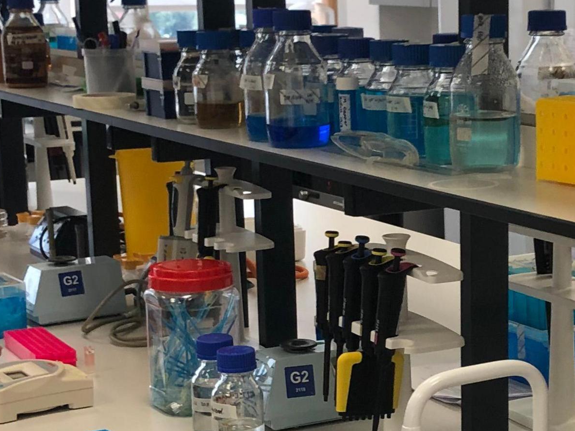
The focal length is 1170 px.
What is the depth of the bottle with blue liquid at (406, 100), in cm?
167.2
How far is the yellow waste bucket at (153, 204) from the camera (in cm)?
282.4
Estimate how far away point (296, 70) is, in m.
1.825
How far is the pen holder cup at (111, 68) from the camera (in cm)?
260.0
